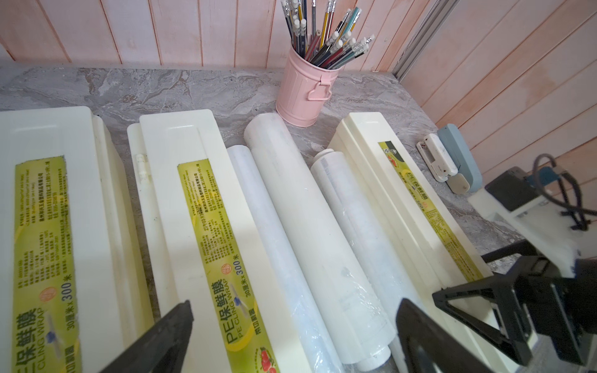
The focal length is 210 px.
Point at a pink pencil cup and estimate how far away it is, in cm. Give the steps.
Position in the image: (305, 89)
Opposite edges: (291, 124), (313, 65)
Apparent size = √((313 - 291)² + (124 - 65)²) = 63 px
Real size ≈ 10.9 cm
Depth = focal length × real size / apparent size = 210 × 10.9 / 63 = 36.3 cm
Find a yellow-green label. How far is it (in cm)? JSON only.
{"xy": [245, 338], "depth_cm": 15.3}
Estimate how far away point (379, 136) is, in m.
0.316
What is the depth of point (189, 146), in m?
0.215
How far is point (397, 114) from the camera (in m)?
0.544
